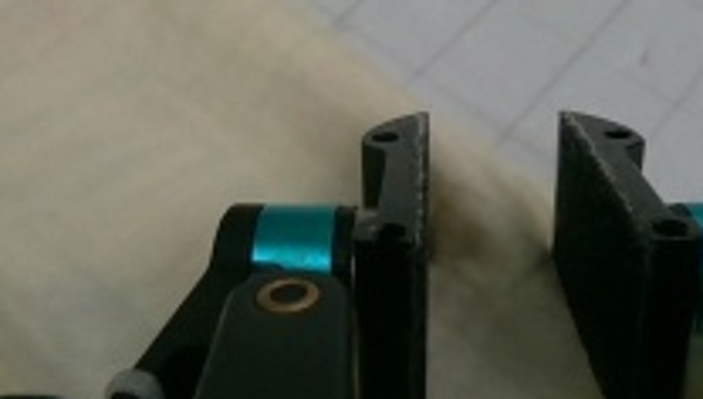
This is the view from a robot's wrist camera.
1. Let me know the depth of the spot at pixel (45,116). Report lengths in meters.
In this image, the depth of the spot at pixel (45,116) is roughly 0.130 m.
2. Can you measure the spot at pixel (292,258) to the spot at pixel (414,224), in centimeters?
Going straight from the spot at pixel (292,258) to the spot at pixel (414,224) covers 1.4 cm.
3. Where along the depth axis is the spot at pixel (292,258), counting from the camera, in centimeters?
From the lens, the spot at pixel (292,258) is about 7.8 cm away.
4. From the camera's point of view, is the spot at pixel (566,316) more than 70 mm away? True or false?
True
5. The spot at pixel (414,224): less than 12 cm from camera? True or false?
True
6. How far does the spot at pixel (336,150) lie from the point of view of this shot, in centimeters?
In this image, the depth of the spot at pixel (336,150) is roughly 10.7 cm.
